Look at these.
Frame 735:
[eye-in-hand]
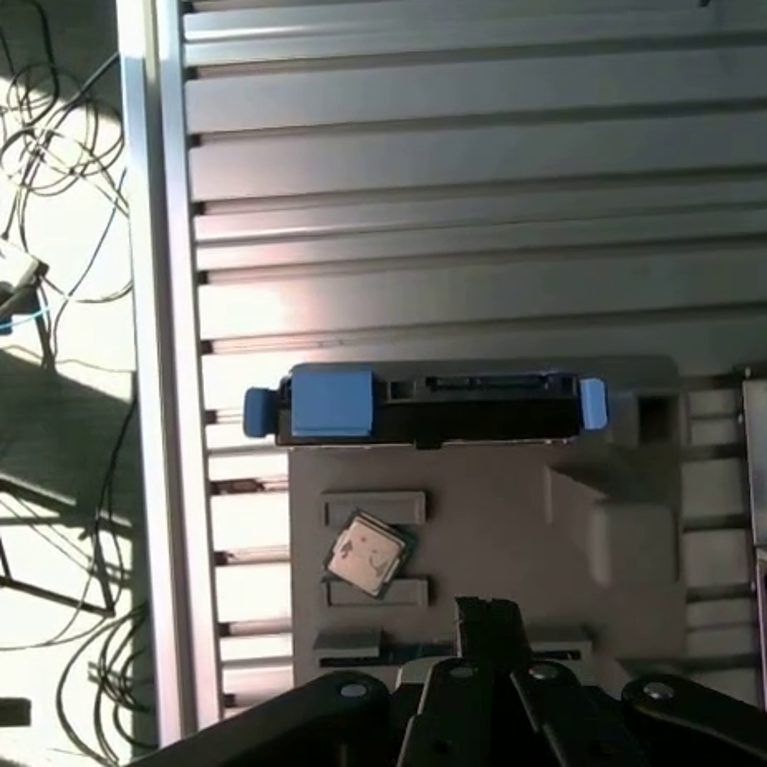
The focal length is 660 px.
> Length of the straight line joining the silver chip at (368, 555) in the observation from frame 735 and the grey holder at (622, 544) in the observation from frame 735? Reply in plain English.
The distance of the silver chip at (368, 555) in the observation from frame 735 from the grey holder at (622, 544) in the observation from frame 735 is about 6.4 in.
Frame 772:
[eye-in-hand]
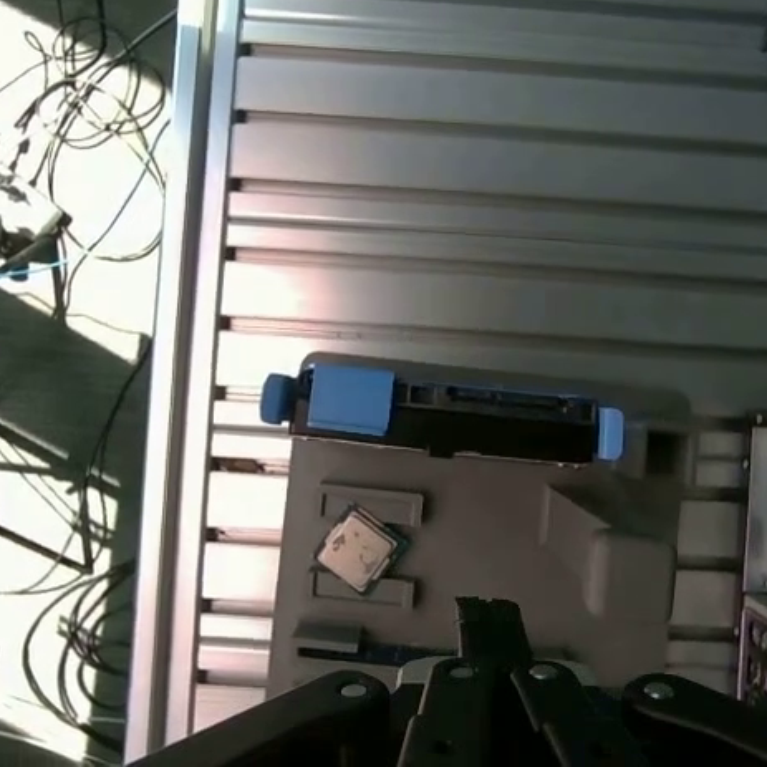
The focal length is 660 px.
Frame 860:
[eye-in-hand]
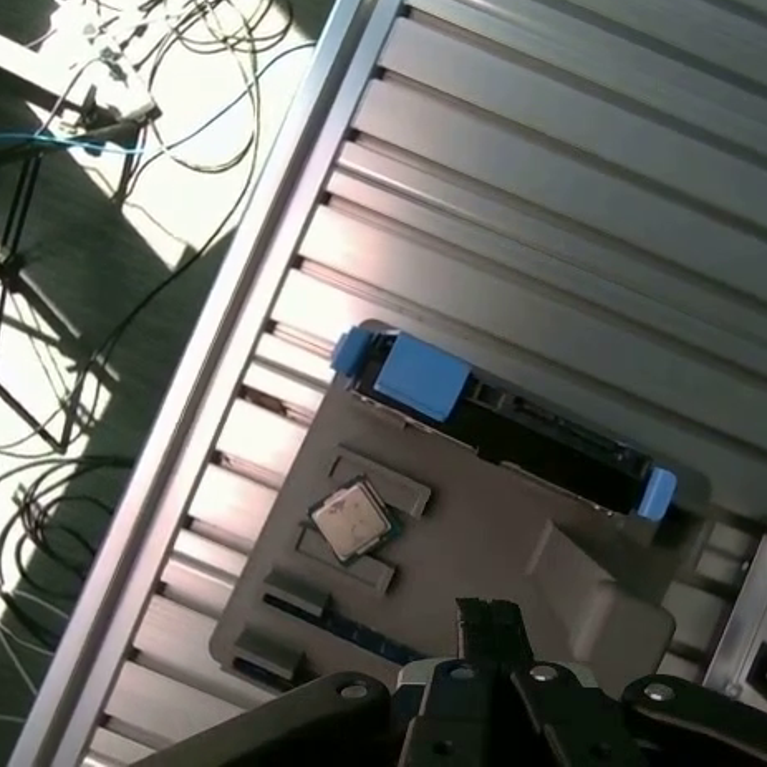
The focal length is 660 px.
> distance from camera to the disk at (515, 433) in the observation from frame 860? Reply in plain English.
The z-distance from the camera to the disk at (515, 433) in the observation from frame 860 is 8.5 in.
